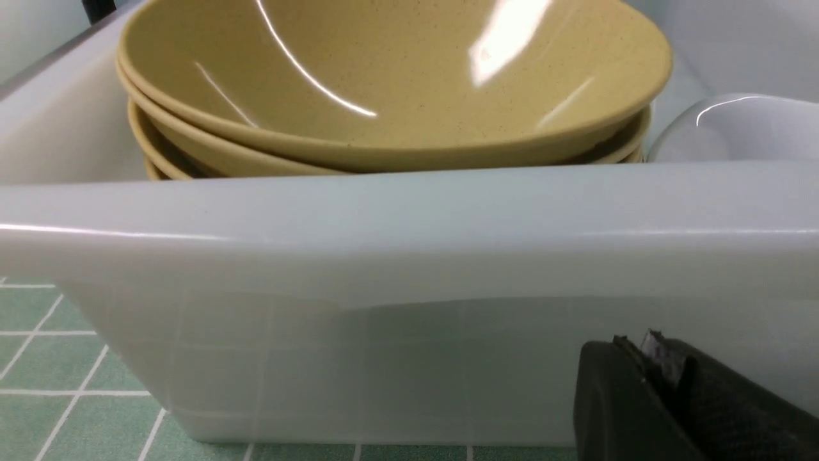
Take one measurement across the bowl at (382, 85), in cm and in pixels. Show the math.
Physical span ≈ 17.2 cm
Opposite edges: (136, 86), (663, 86)
Span in pixels = 663 - 136 = 527 px
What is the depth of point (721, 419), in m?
0.088
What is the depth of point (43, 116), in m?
0.209
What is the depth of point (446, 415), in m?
0.218
